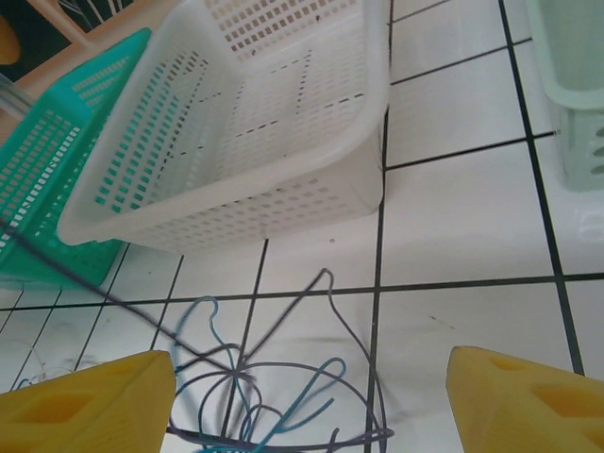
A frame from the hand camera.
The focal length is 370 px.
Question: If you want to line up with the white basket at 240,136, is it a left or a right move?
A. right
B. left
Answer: B. left

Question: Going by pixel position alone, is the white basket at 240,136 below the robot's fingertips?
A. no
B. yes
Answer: A. no

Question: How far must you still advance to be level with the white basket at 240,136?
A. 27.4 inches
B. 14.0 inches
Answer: B. 14.0 inches

